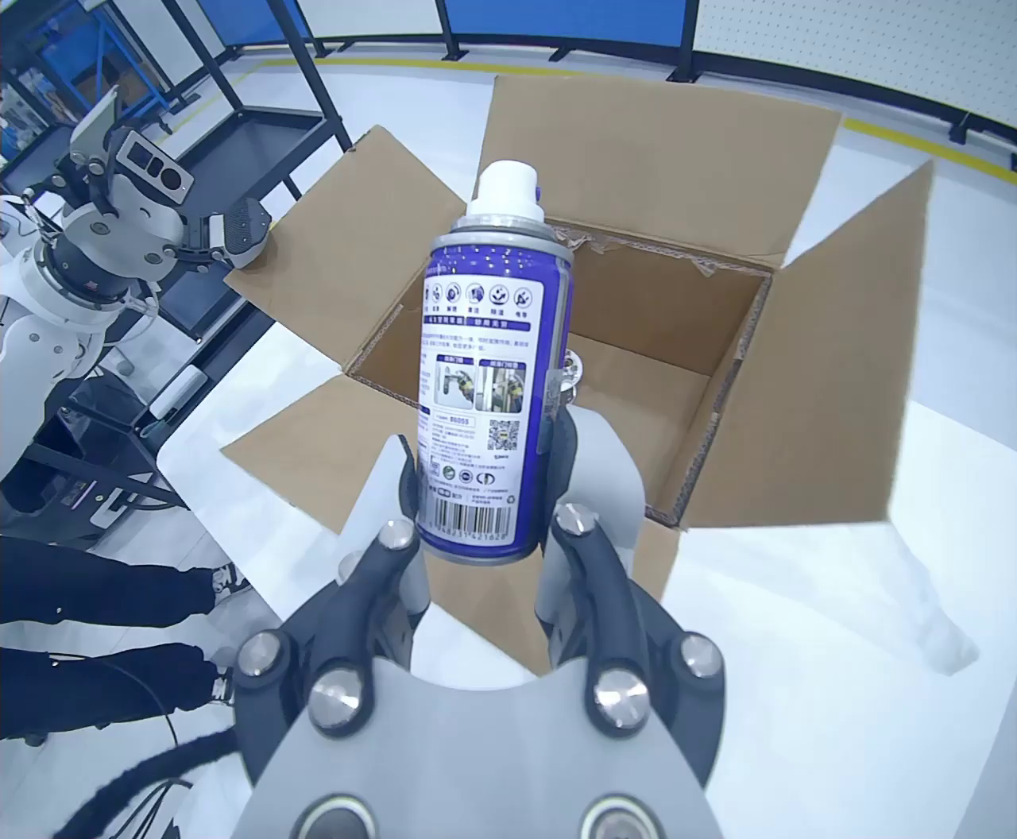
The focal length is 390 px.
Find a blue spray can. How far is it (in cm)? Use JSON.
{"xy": [489, 375], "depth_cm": 9.6}
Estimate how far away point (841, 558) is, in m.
0.343
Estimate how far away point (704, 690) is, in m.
0.063
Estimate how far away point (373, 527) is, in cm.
9.2
